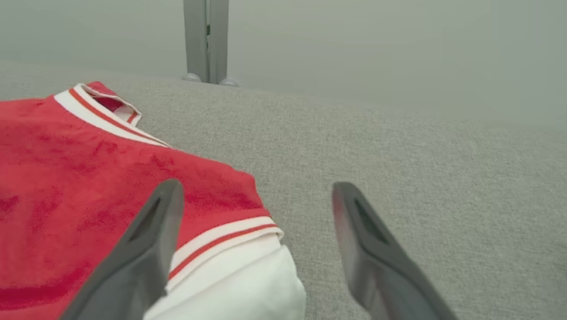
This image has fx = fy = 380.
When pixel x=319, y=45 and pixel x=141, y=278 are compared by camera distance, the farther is pixel x=319, y=45.
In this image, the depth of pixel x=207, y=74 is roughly 68.8 cm.
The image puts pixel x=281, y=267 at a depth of 16.2 cm.
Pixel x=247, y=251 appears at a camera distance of 17.9 cm.
